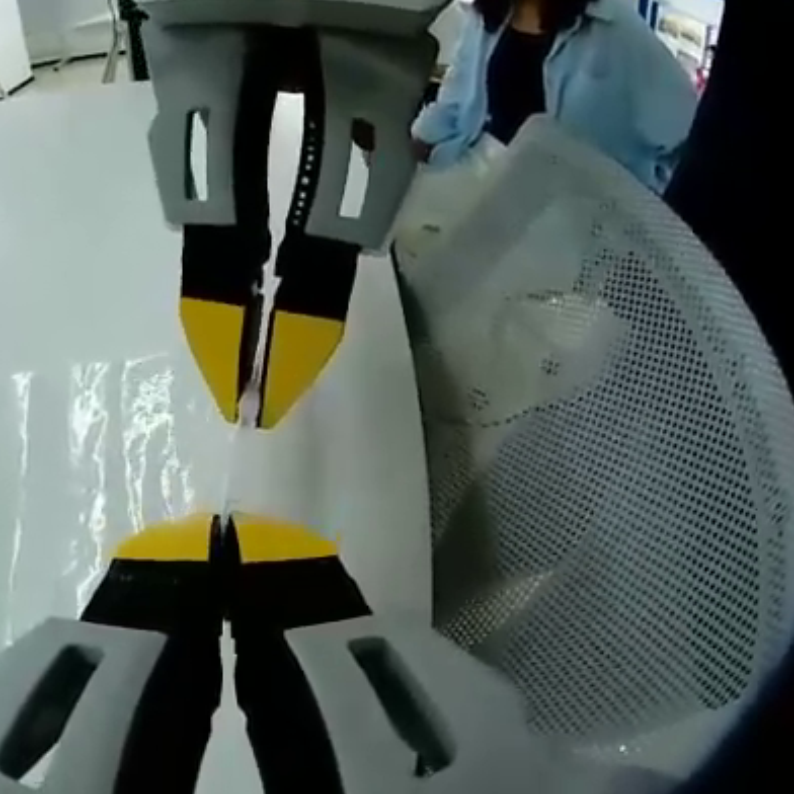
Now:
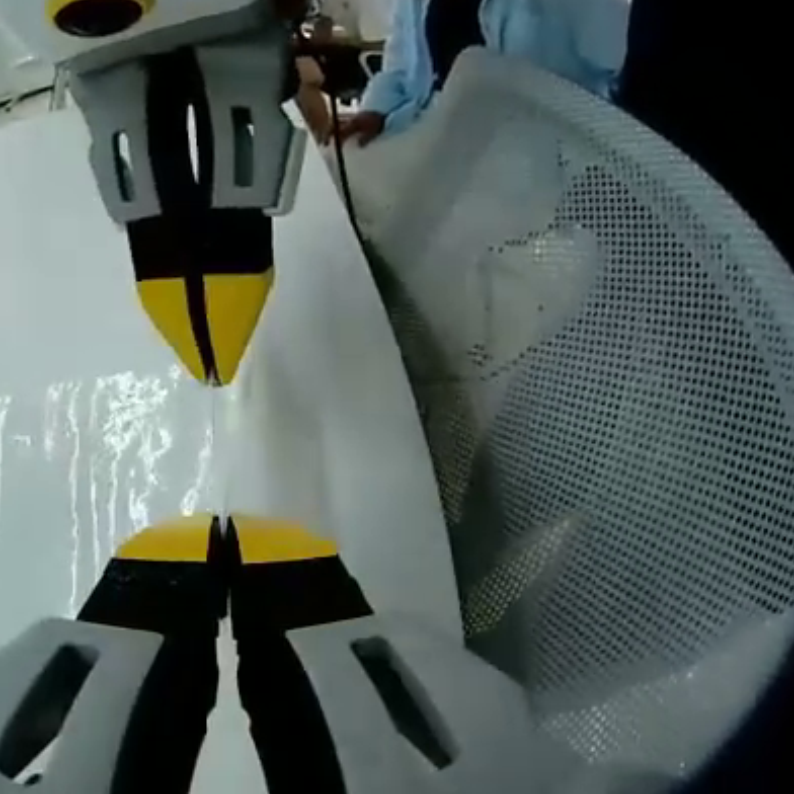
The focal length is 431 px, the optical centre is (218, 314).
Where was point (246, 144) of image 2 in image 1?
moved
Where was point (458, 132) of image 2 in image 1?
[507, 186]
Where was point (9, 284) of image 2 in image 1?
[42, 252]
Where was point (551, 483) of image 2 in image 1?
[532, 537]
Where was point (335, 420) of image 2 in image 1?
[344, 442]
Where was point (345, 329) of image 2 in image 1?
[367, 355]
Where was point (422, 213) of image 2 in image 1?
[458, 256]
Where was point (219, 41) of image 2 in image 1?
moved
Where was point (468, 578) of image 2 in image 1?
[440, 611]
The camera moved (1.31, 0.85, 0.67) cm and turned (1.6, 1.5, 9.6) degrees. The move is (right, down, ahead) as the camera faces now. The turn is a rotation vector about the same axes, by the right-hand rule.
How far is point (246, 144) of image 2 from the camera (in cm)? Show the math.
In image 1: it moved, so can't triangulate
Estimated depth ≈ 13.8 cm
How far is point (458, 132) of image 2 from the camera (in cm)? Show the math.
In image 1: (507, 186)
Lens distortion: too large to triangulate
Estimated depth ≈ 22.2 cm
